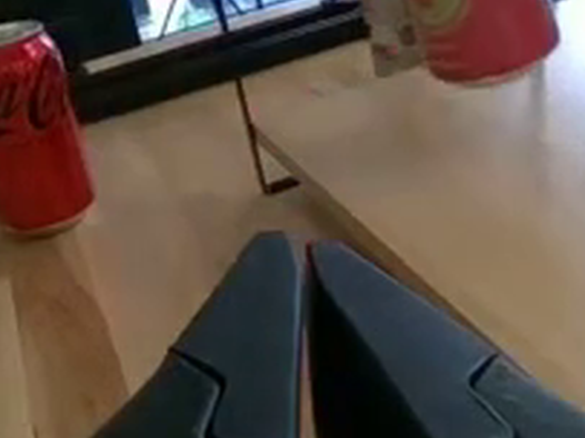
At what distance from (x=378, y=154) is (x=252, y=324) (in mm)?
409

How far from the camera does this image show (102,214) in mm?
590

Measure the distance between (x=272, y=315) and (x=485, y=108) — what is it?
0.444 meters

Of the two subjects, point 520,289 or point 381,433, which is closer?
point 381,433

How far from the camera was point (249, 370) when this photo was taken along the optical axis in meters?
0.072

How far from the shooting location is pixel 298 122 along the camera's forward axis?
21.48 inches

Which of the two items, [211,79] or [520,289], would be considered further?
[211,79]

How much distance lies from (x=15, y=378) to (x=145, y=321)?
0.221ft

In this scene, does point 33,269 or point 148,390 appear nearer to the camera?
point 148,390

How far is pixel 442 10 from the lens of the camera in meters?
0.458

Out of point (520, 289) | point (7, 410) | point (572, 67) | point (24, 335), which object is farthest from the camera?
point (572, 67)

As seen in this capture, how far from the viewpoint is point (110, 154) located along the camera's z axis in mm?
681

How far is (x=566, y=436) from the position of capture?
65mm

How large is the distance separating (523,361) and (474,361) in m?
0.254

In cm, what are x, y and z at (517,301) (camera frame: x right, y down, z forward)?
(8.1, 2.9, 35.1)

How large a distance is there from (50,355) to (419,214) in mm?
189

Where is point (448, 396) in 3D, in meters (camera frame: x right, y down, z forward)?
(0.011, 0.013, 0.070)

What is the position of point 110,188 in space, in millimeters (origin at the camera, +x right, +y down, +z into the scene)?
(-123, -21, 626)

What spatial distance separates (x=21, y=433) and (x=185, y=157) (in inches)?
10.93

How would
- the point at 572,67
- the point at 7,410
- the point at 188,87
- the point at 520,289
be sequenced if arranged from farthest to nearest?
the point at 188,87, the point at 572,67, the point at 7,410, the point at 520,289

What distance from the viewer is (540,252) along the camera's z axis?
1.240 feet

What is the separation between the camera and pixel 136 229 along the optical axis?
0.564 metres

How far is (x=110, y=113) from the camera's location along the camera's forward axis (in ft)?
2.485
